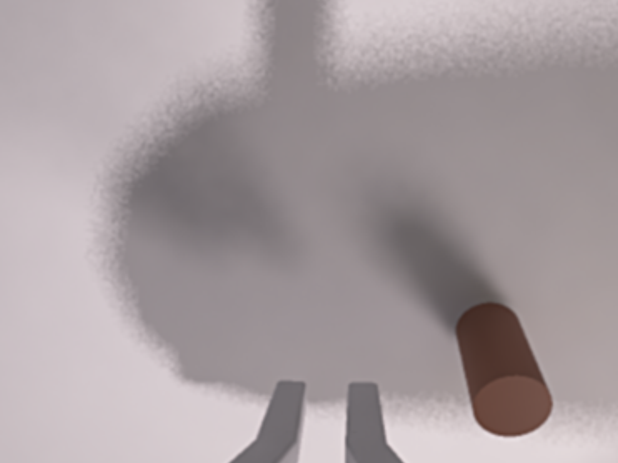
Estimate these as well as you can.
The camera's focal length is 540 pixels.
Operator: I want to know how far the cylinder near (502,372) is from the camera. Answer in a sentence.
Robot: I'd say 13.2 cm.
Operator: Give an estimate of the distance between the point at (612,15) and the cylinder near (502,372). Tell me briefly.
Robot: Straight line: 9.1 cm.
Operator: Please report the distance between the lens and the point at (612,15). Answer in a sentence.
Robot: It's roughly 12.6 cm from the lens.
